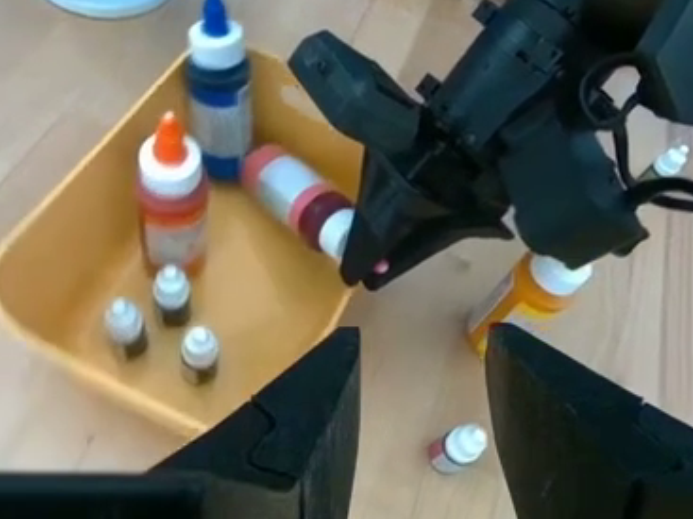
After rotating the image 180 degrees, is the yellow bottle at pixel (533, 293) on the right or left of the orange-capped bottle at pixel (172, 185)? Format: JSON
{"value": "left"}

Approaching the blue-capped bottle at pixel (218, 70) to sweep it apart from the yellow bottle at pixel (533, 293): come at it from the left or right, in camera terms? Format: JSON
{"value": "right"}

